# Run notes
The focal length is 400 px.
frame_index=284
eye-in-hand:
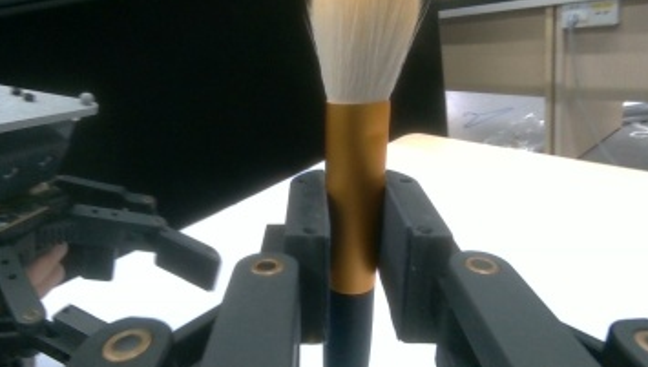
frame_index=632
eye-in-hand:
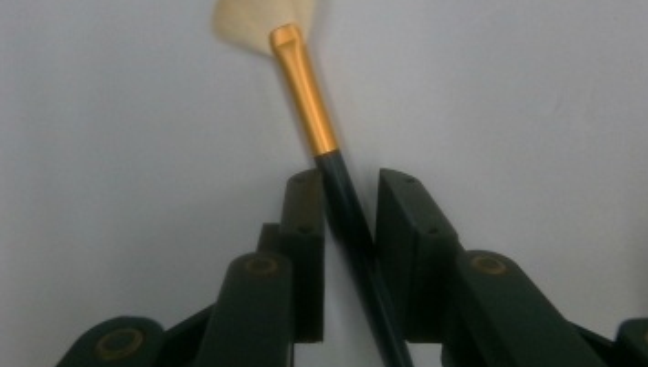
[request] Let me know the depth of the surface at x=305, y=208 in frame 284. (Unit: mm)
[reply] 87 millimetres
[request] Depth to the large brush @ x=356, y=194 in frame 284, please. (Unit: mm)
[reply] 95 millimetres
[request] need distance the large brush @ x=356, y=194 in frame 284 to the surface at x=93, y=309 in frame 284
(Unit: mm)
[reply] 392 millimetres
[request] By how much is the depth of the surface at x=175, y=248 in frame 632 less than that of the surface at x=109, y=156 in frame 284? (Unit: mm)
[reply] 1000 millimetres
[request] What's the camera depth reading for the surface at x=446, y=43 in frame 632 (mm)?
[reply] 118 millimetres
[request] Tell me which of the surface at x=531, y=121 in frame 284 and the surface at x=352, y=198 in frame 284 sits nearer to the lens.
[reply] the surface at x=352, y=198 in frame 284
